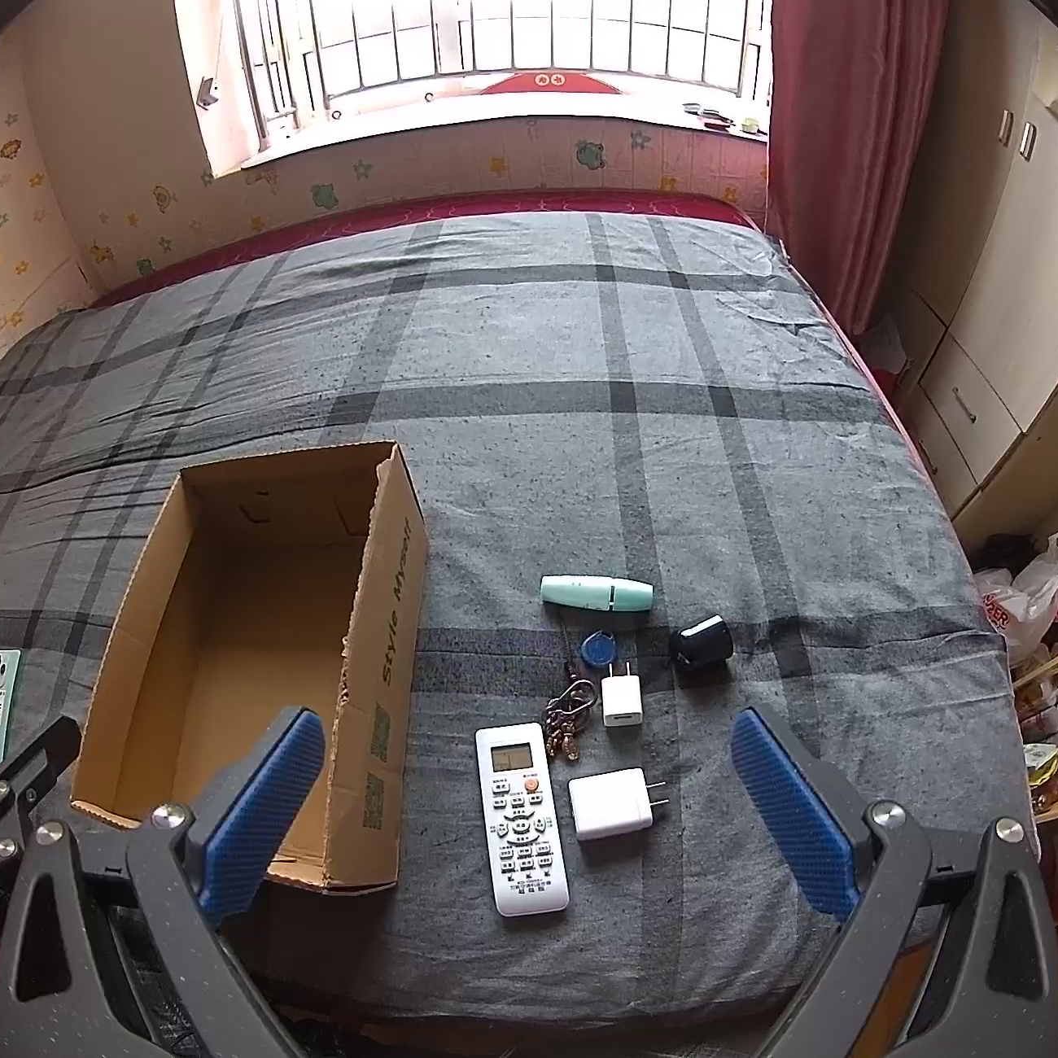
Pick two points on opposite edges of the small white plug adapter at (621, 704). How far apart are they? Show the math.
Real size ≈ 3.6 cm
Edges: (619, 674), (623, 725)
Apparent size = √((623 − 619)² + (725 − 674)²) = 51 px
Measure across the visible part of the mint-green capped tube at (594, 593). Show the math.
Real size ≈ 8.8 cm
Edges: (539, 591), (653, 597)
Apparent size = √((653 − 539)² + (597 − 591)²) = 114 px
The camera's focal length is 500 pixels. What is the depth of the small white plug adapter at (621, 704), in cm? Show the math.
Depth = focal length × real size ÷ apparent size = 500 × 3.6 ÷ 51 = 35.3 cm
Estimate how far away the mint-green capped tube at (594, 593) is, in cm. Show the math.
Depth = focal length × real size ÷ apparent size = 500 × 8.8 ÷ 114 = 38.6 cm
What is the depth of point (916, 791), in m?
0.28
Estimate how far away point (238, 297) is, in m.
0.72
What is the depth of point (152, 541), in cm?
32.0
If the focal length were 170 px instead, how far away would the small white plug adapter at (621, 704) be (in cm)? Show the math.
Depth = focal length × real size ÷ apparent size = 170 × 3.6 ÷ 51 = 12.0 cm
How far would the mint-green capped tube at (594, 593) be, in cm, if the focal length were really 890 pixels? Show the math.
Depth = focal length × real size ÷ apparent size = 890 × 8.8 ÷ 114 = 68.7 cm
